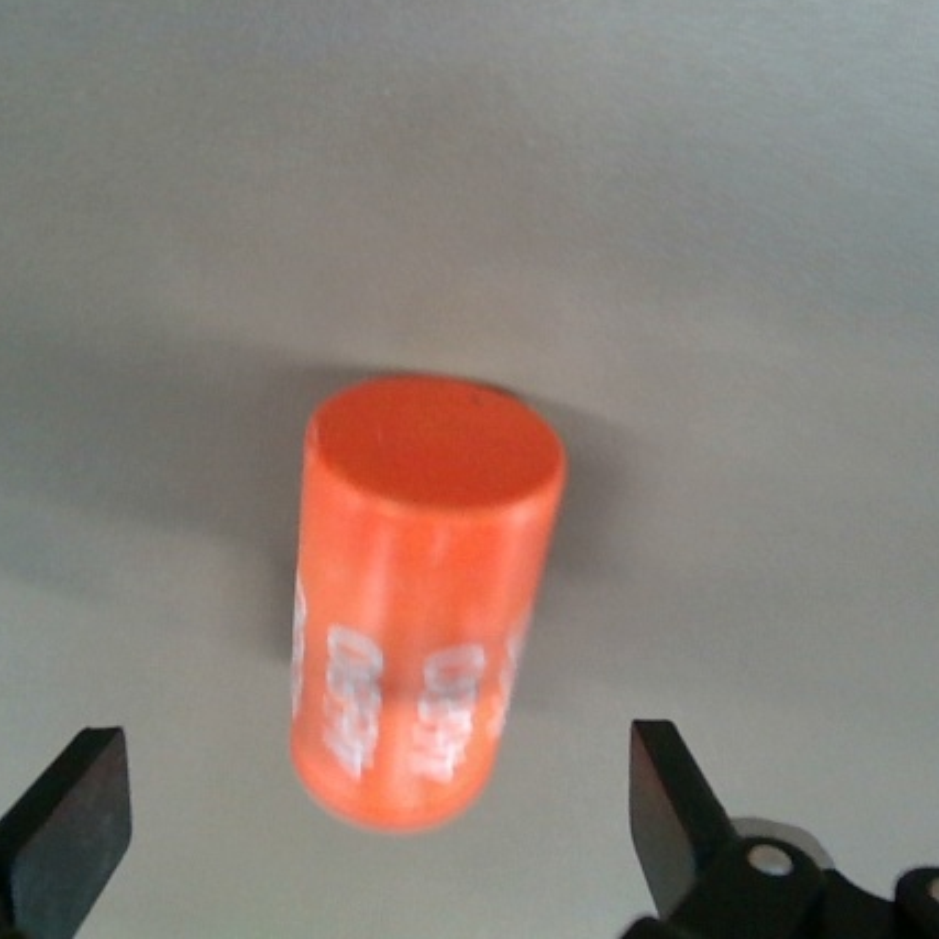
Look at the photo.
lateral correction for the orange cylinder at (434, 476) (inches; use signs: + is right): 0.4
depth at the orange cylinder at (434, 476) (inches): 5.7
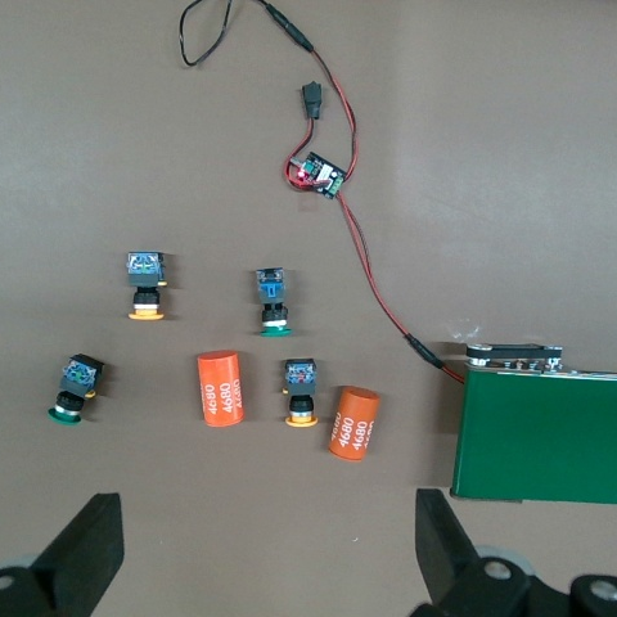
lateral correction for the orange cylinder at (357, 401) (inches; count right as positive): 2.9
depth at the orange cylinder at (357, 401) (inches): 22.8
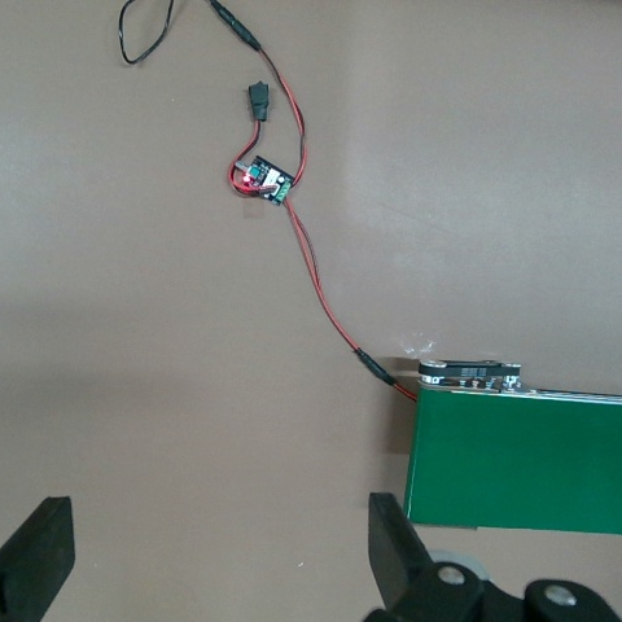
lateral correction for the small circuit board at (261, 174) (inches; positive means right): 0.6
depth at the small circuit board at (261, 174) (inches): 21.4
